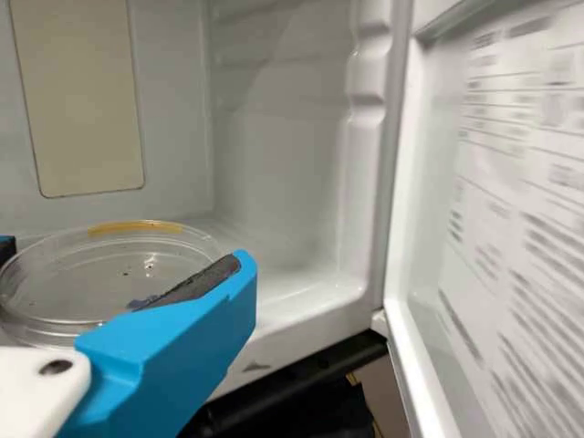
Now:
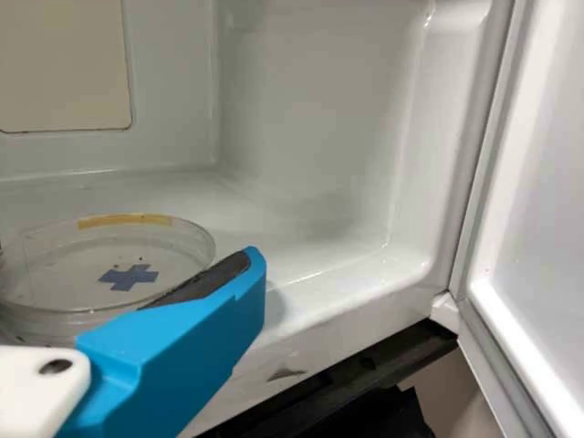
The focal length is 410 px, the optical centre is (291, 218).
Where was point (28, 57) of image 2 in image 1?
[65, 140]
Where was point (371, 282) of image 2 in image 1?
[320, 302]
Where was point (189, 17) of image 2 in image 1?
[188, 100]
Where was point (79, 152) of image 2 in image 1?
[104, 208]
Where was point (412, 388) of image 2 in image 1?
[360, 383]
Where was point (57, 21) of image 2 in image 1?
[87, 112]
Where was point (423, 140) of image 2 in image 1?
[356, 197]
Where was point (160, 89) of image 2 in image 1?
[166, 156]
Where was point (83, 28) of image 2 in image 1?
[107, 115]
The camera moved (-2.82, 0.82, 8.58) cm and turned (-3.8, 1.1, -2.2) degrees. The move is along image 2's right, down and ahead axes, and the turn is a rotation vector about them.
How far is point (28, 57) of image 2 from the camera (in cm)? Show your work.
In image 1: (65, 140)
Lens distortion: small
With the camera's turn undone = (65, 140) rotated by (3.8, -1.1, 2.2) degrees = (55, 101)
Parallax in y = 101 − 57 = 44 px
Pixels from centre = 101 − 218 = -117 px
Depth = (focal length × move down − pixels from centre × move ahead) / parallax = (410 × 0.82 − (-117) × 8.58) / 44 = (336.2 − (-1003.86)) / 44 = 1340.06 / 44 = 30.5 cm
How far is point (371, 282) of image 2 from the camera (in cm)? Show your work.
In image 1: (320, 302)
Lens distortion: small
With the camera's turn undone = (320, 302) rotated by (3.8, -1.1, 2.2) degrees = (309, 275)
Parallax in x = 309 − 371 = -62 px
Pixels from centre = 309 − 291 = 18 px
Depth = (focal length × move right − pixels from centre × move ahead) / parallax = (410 × (-2.82) − 18 × 8.58) / (-62) = (-1156.2 − 154.44) / (-62) = -1310.64 / (-62) = 21.1 cm
